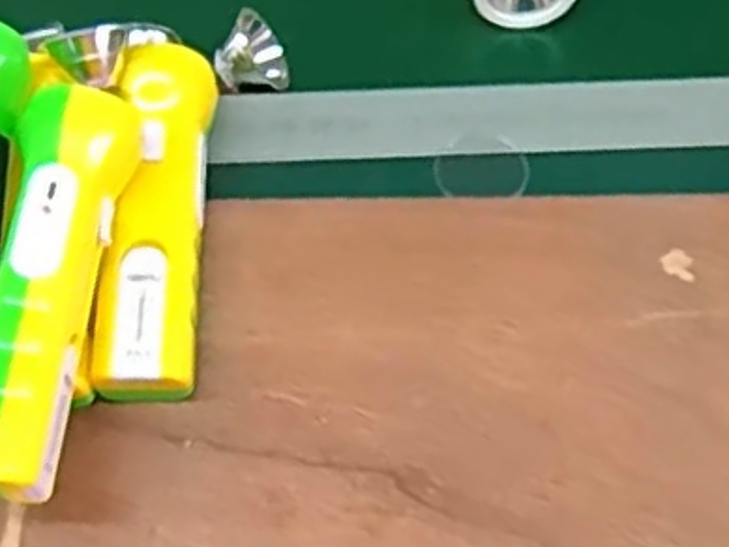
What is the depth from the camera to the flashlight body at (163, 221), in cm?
48.1
